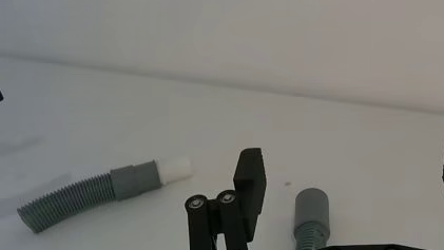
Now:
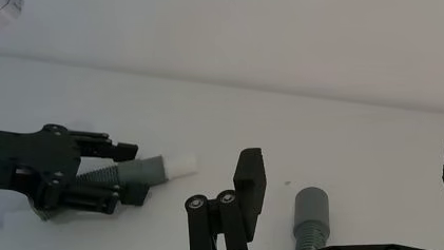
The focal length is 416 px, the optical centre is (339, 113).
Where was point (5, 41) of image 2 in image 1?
[5, 42]
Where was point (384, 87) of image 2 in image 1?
[384, 87]
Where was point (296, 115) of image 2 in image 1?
[296, 116]
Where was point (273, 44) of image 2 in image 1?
[273, 45]
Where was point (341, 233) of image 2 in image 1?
[341, 233]
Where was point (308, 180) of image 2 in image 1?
[308, 181]
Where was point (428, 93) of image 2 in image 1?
[428, 94]
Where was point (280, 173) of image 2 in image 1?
[279, 174]
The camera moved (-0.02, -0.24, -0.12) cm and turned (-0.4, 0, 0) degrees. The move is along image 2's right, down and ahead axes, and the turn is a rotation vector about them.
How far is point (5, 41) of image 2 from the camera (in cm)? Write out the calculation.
In image 1: (5, 42)
Lens distortion: too large to triangulate
Depth ≈ 53.2 cm
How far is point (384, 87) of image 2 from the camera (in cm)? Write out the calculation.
In image 1: (384, 87)
Lens distortion: small
Corrected for the turn = (384, 87) rotated by (0.4, 0, 0) degrees = (384, 84)
Disparity in y = 84 - 87 = -3 px, too small to triangulate
Depth ≈ 48.2 cm
